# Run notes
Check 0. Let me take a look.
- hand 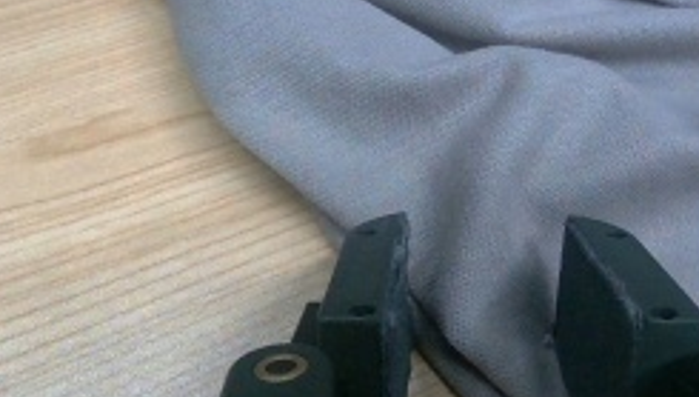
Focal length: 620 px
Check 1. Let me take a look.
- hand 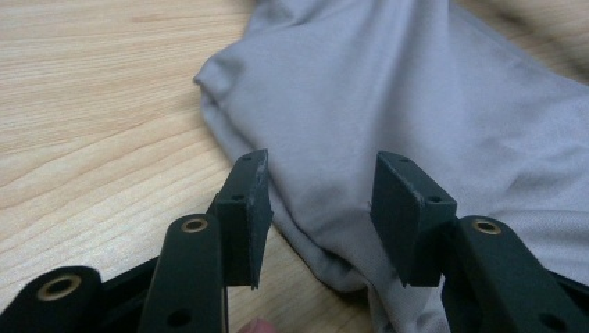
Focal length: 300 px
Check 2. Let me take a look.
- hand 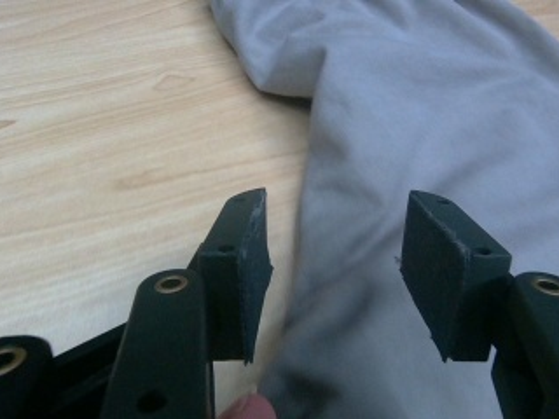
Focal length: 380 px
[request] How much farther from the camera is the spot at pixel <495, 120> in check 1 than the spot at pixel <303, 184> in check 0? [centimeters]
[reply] 7.2 cm
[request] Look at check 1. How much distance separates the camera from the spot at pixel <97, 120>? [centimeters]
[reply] 14.1 cm
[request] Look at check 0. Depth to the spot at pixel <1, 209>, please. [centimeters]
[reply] 12.7 cm
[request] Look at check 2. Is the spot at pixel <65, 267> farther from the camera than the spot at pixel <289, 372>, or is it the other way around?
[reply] the spot at pixel <65, 267>
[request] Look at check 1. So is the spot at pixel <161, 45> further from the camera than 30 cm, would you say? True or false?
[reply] false
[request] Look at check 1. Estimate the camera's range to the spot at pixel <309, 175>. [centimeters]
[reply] 11.7 cm
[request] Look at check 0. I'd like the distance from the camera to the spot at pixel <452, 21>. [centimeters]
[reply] 14.3 cm
